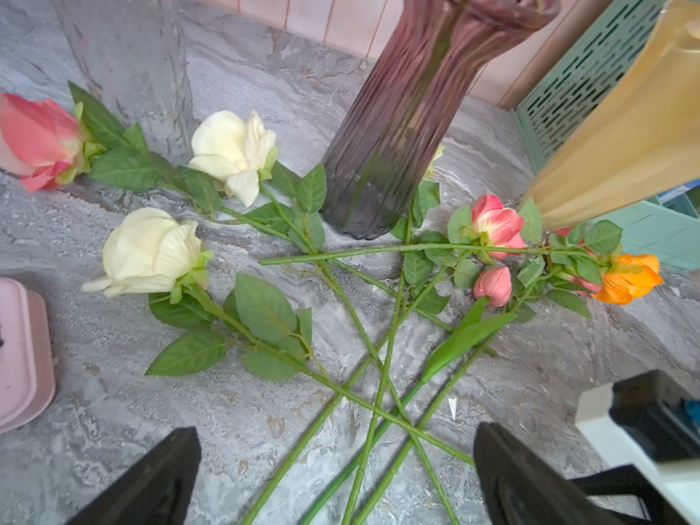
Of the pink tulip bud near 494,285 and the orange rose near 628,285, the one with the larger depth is the orange rose.
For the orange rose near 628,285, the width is 5.5 centimeters.
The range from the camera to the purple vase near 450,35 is 16.0 centimeters.
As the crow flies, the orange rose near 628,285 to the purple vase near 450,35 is 38.9 centimeters.
